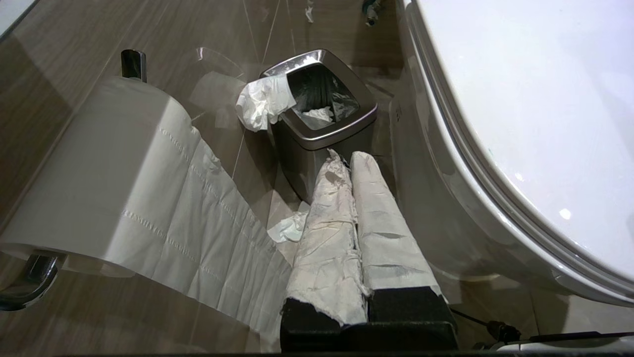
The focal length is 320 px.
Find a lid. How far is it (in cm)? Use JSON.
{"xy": [536, 62], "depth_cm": 40.8}
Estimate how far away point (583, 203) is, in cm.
31.9
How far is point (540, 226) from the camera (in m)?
0.320
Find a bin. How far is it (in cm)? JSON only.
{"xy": [324, 83], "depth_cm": 70.5}
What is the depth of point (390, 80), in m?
1.064
